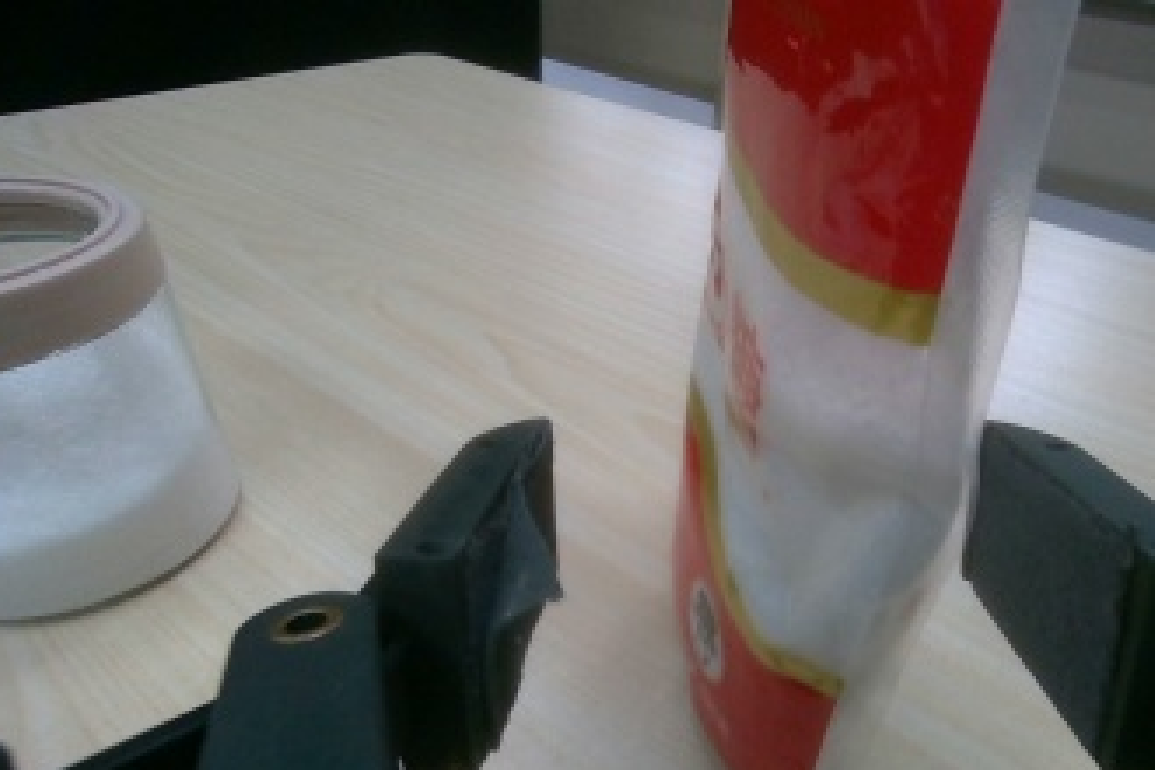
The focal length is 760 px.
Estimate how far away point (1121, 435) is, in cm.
29.1
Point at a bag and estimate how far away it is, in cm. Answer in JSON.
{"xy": [827, 400], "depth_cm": 11.0}
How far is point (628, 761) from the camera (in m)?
0.178
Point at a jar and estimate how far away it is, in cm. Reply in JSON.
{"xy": [54, 418], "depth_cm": 17.5}
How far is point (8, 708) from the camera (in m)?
0.182
